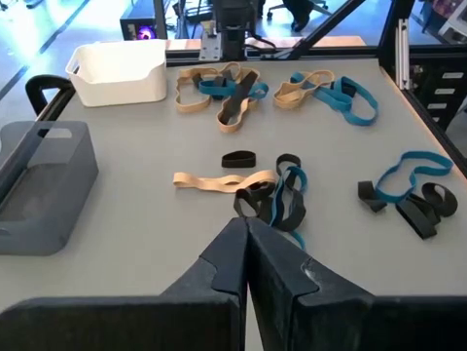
Would the white basket seen at 114,69 make it through a 9 centimetres-wide passage?
No.
Which one is closer up, the dark grey basket seen at 6,211 or the white basket seen at 114,69?
dark grey basket
